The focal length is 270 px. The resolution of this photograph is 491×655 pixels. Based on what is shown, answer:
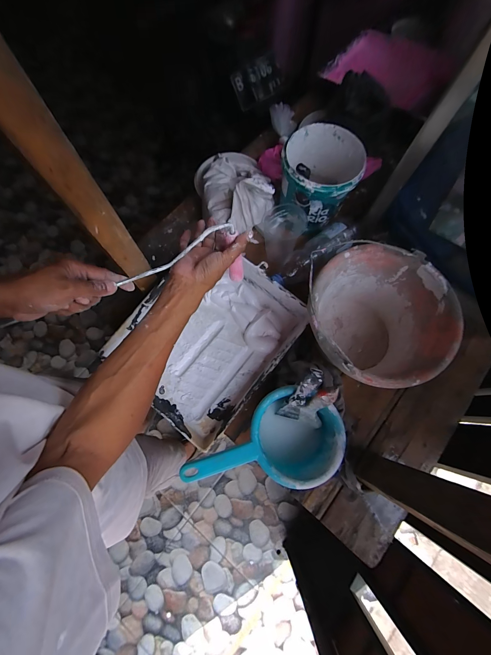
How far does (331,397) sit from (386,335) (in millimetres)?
281

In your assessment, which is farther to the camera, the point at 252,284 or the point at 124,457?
the point at 252,284

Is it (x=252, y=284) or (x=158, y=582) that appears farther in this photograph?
(x=158, y=582)

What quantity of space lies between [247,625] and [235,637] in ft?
0.204

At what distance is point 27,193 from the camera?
156.6 cm

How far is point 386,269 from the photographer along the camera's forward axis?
1.677 feet

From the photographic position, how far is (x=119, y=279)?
0.365 meters

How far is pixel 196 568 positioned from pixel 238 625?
0.824ft

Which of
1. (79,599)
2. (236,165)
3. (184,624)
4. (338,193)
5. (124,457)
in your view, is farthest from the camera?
(184,624)

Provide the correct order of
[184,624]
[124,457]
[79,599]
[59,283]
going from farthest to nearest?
[184,624] > [124,457] > [59,283] > [79,599]

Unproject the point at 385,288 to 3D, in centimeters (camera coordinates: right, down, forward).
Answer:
(28.8, -8.0, 54.6)

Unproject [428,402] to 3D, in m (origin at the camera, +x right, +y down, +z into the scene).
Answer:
(0.386, 0.158, 0.561)

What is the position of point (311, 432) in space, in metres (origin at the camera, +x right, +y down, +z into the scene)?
(0.119, 0.191, 0.484)

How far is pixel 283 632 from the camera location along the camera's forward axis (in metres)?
1.051

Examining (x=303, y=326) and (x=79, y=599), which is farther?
(x=303, y=326)

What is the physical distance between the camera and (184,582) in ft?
3.458

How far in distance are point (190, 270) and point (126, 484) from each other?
0.353m

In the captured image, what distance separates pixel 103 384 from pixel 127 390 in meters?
0.027

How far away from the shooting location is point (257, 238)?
660 mm

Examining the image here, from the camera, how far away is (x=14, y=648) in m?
0.143

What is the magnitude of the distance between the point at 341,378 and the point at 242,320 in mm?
243

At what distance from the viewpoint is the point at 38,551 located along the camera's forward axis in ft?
0.571

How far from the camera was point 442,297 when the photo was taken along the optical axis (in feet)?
1.512
